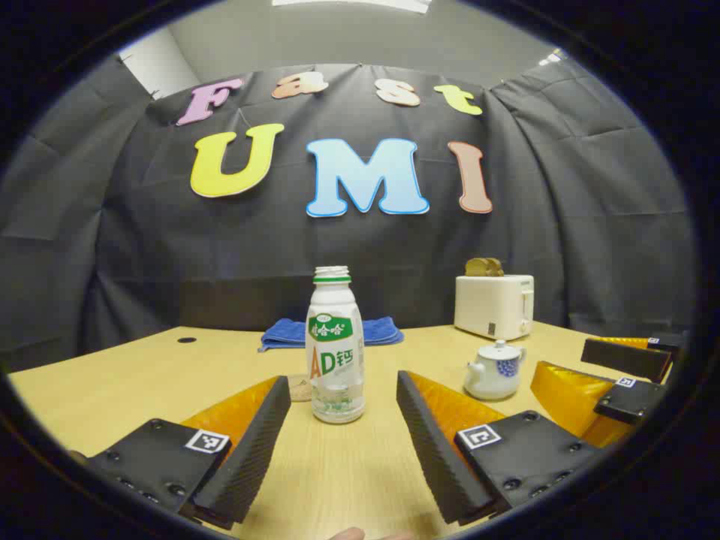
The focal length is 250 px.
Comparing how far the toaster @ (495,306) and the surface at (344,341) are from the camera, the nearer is the surface at (344,341).
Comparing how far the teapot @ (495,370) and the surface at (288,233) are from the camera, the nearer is the teapot @ (495,370).
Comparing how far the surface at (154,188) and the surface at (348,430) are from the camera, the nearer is the surface at (348,430).
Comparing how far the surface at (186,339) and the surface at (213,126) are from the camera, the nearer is the surface at (186,339).
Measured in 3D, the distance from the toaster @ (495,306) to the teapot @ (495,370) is 31.6 cm.
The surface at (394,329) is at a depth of 61.2 cm.
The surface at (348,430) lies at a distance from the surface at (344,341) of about 13.9 cm.
